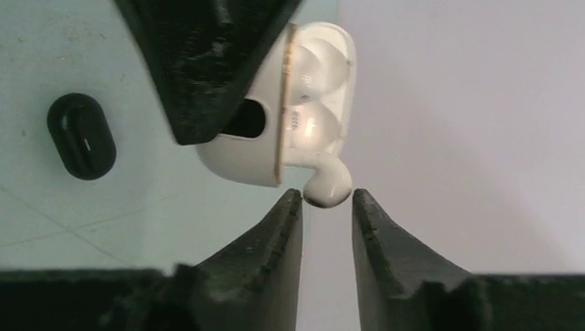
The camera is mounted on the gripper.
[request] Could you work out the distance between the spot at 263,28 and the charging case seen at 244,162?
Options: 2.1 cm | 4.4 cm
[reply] 4.4 cm
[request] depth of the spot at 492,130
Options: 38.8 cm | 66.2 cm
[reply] 66.2 cm
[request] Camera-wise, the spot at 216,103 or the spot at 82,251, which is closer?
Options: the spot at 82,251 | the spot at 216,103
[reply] the spot at 216,103
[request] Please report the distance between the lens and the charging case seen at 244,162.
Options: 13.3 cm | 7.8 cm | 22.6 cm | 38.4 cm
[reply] 13.3 cm
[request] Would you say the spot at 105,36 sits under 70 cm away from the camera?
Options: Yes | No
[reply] Yes
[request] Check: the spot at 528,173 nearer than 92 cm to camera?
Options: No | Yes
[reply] Yes
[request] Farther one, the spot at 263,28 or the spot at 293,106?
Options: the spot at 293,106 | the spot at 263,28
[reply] the spot at 293,106
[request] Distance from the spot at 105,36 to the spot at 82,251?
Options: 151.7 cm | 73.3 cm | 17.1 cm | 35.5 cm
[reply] 17.1 cm
